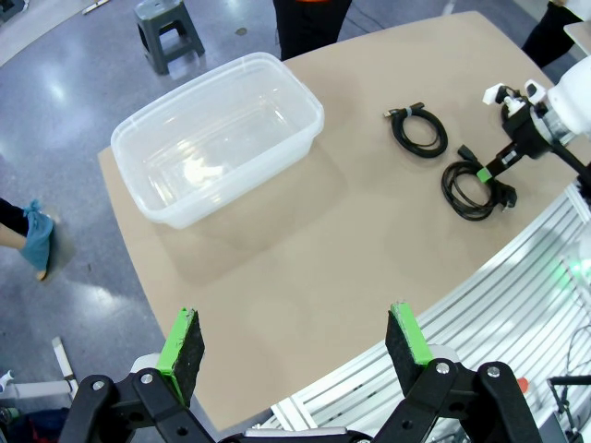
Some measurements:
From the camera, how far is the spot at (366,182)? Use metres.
Approximately 0.603 metres
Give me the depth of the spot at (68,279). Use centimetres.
Approximately 143.7 centimetres
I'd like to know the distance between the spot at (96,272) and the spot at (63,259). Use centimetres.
Approximately 24.2 centimetres
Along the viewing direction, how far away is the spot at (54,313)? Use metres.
Approximately 1.373 metres
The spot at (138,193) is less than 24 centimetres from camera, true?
No
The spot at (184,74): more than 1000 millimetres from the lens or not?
Yes
